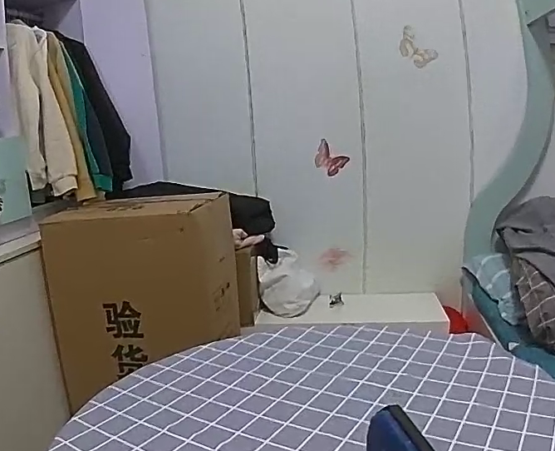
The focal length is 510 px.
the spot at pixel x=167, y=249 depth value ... 121 centimeters
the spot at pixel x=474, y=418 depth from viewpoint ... 48 centimeters
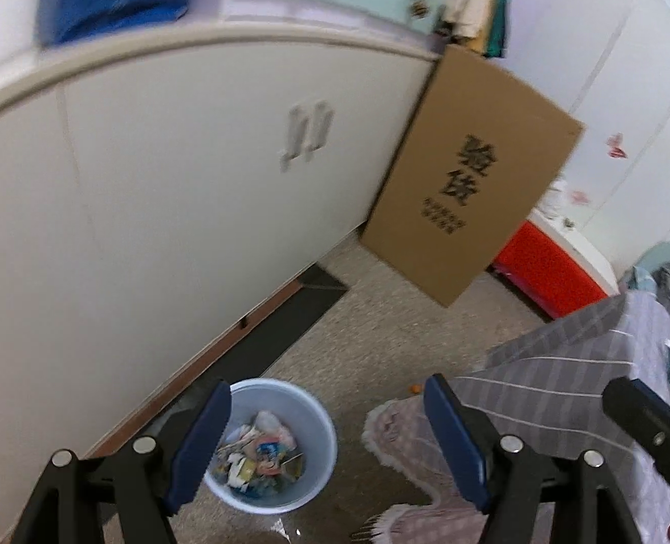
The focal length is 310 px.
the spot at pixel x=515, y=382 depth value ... 31 centimeters
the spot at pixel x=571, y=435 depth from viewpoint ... 20 centimeters
